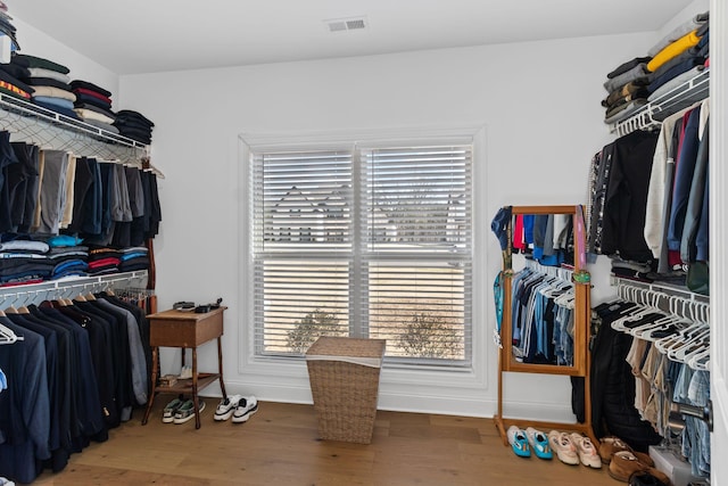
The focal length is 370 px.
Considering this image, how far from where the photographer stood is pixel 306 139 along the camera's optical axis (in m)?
2.95

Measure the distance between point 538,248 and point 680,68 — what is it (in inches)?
47.5

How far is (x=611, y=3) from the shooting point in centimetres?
223

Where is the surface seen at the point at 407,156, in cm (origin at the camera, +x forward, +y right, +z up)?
(284, 34, 67)

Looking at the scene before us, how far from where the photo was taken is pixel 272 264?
3047 mm

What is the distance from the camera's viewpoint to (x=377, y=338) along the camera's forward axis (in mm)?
2889

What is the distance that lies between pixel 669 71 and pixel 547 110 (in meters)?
0.74

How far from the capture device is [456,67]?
9.02ft

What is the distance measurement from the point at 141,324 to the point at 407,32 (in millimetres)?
2878

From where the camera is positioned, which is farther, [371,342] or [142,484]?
[371,342]

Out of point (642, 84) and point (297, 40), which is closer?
point (642, 84)

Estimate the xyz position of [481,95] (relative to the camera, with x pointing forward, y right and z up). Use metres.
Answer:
(2.73, 0.88, 1.10)

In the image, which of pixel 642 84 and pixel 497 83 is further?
pixel 497 83

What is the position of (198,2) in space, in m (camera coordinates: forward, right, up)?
(2.21, -1.00, 1.45)

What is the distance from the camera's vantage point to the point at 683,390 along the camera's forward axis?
168 centimetres

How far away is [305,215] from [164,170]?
1.29 m

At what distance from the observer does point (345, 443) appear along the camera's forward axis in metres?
2.35

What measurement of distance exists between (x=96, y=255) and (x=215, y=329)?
40.4 inches

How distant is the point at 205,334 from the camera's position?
105 inches

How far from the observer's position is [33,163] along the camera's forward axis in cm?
208

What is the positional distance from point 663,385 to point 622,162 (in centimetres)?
119
